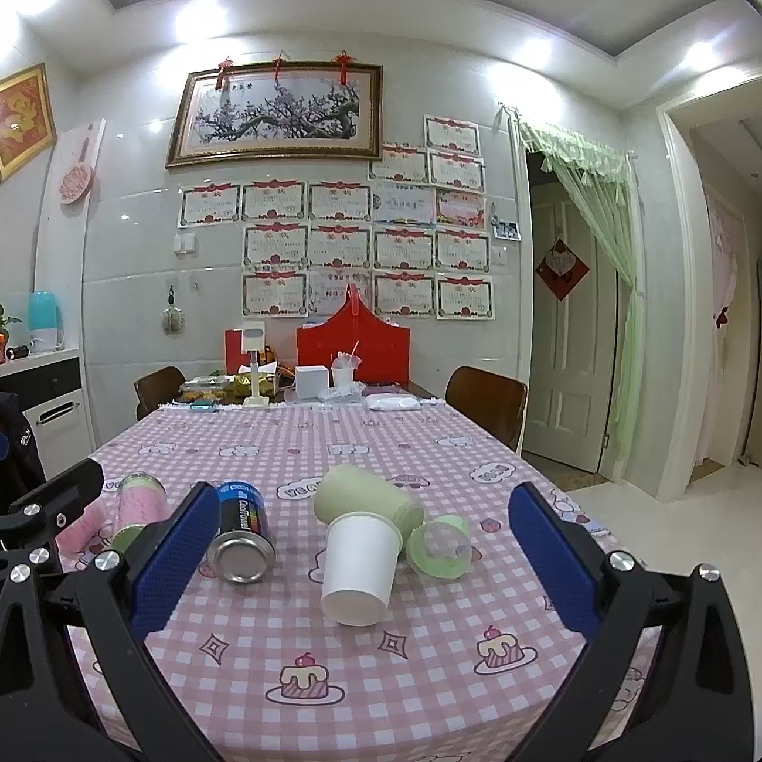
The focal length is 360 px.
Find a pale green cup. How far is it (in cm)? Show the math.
Position in the image: (365, 496)
Endpoints: (316, 489), (424, 515)
Apparent span = sqrt((424 - 316)**2 + (515 - 489)**2) = 111 px
Actual span ~ 12.2 cm
Depth = focal length * actual span / apparent span = 360 * 12.2 / 111 = 39.6 cm
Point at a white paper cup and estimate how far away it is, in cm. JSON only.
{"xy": [359, 572], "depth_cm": 25.9}
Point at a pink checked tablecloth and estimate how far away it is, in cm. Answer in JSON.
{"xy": [424, 663], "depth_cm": 21.4}
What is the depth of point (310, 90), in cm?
125.2
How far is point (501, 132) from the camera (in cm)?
141.0
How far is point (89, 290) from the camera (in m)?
1.301
